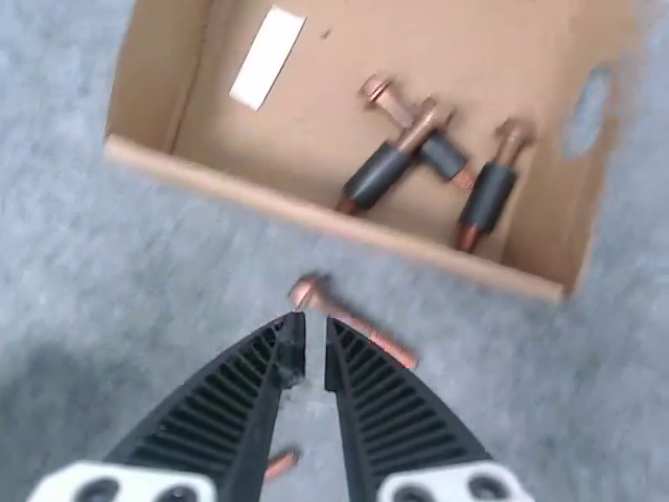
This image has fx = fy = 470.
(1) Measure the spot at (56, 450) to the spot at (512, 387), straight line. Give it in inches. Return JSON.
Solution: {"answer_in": 9.2}
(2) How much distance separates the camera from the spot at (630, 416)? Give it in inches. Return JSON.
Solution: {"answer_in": 10.1}
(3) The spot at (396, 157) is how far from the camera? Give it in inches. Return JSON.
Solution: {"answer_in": 9.1}
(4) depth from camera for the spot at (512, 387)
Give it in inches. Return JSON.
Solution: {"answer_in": 9.9}
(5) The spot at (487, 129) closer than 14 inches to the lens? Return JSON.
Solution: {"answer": true}
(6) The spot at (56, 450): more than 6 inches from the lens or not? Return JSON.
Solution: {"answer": true}
